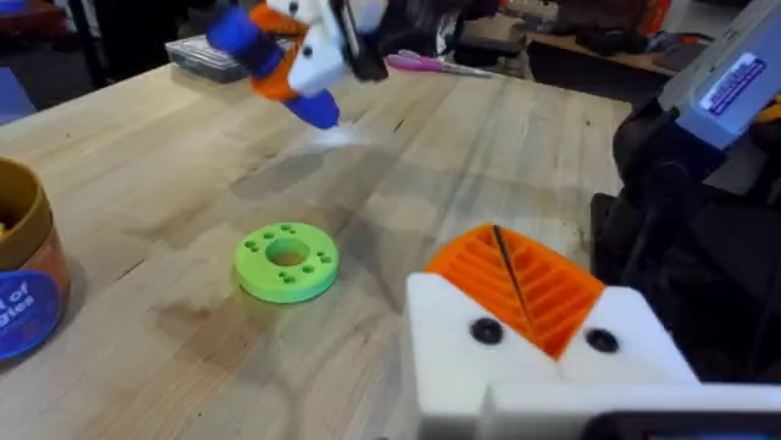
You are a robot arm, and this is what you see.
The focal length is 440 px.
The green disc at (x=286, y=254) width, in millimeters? 86 mm.
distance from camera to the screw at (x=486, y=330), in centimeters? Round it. 11 cm.
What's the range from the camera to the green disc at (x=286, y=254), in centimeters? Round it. 41 cm.
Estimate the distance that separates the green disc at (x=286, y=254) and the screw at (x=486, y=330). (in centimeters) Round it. 31 cm.
